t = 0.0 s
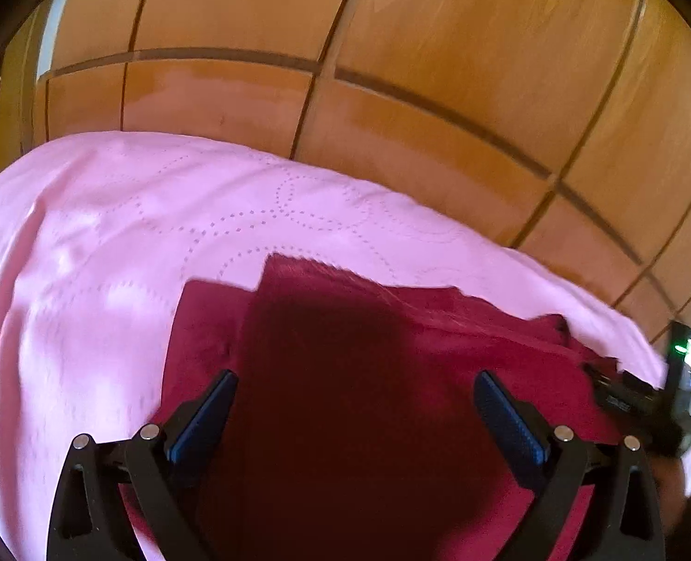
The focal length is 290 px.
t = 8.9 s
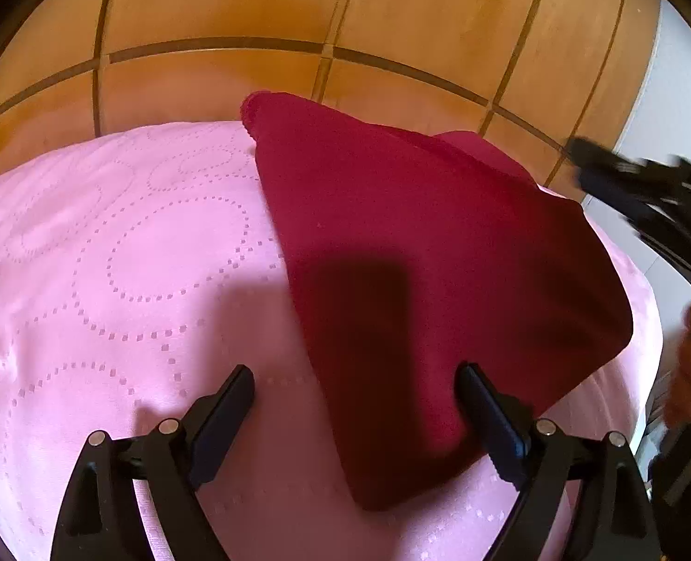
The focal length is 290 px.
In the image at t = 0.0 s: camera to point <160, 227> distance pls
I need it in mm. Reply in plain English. About 200 mm from the camera.
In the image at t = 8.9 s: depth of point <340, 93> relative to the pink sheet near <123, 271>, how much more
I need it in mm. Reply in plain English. Just about 277 mm.
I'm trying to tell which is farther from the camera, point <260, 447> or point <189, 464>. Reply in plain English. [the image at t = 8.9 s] Point <260, 447> lies farther out.
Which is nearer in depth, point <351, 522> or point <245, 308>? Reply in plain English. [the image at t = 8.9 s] It's point <351, 522>.
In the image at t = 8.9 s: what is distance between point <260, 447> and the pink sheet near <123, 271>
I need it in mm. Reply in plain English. approx 137 mm
